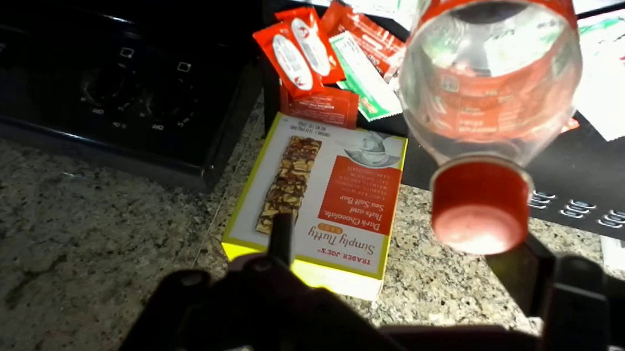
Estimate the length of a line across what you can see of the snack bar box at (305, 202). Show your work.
Real size ≈ 13.4 cm
Endpoints: (244, 190), (392, 220)
Size in pixels = √((392 - 244)² + (220 - 190)²) = 151 px
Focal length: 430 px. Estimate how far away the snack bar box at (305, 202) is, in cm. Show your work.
Depth = focal length · real size / size in pixels = 430 · 13.4 / 151 = 38.2 cm
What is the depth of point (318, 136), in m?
0.420
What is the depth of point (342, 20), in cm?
33.4
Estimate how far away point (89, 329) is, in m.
0.446
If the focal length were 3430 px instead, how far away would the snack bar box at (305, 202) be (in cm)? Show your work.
Depth = focal length · real size / size in pixels = 3430 · 13.4 / 151 = 304.4 cm
